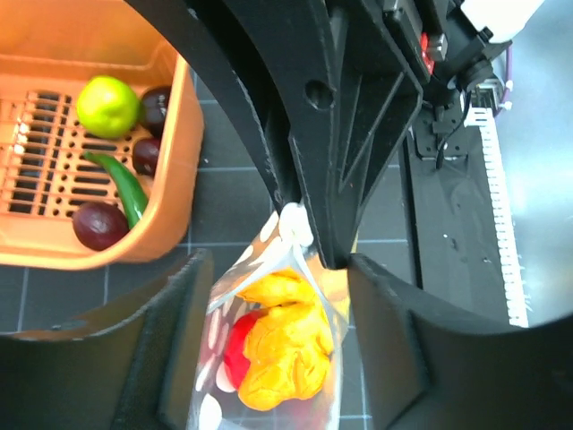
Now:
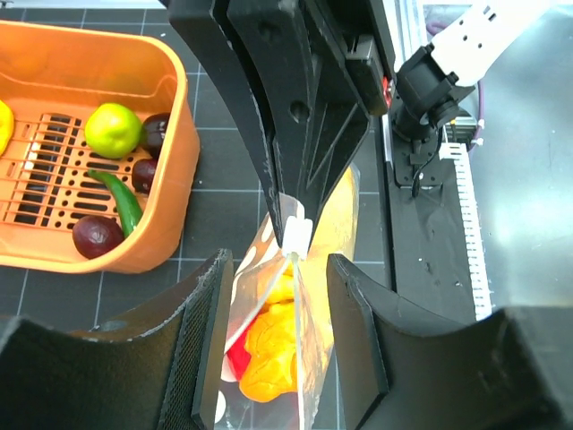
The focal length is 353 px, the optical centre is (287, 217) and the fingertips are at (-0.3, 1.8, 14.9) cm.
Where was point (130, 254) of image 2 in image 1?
[138, 245]
